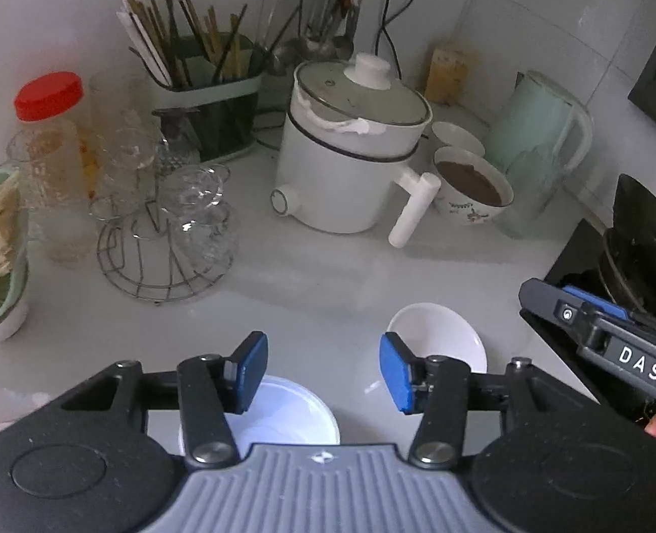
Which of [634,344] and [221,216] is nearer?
[634,344]

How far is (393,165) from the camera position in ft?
1.383

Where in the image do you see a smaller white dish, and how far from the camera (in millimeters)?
(435, 339), 421 millimeters

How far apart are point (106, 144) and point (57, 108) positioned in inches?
3.15

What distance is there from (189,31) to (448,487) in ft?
1.691

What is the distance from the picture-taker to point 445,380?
0.093 meters

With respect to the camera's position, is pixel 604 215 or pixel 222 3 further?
pixel 604 215

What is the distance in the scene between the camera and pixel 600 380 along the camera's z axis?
0.441 meters

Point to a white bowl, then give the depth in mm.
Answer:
(295, 414), 311 mm

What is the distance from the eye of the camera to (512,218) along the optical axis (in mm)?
600

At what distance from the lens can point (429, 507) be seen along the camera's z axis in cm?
4.8

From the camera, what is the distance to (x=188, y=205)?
0.311 meters

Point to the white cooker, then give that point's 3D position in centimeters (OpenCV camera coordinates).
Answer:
(351, 158), at (2.5, -11.7, 40.1)

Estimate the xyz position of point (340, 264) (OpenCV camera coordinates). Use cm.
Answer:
(1.6, -0.2, 47.4)

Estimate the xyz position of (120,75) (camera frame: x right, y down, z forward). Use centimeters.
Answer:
(-26.9, -24.5, 39.2)

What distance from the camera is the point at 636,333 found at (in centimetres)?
12.1

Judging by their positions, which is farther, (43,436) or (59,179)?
(59,179)

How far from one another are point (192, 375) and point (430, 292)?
0.425 meters

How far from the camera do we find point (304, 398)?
0.305m

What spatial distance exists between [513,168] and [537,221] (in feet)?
0.462
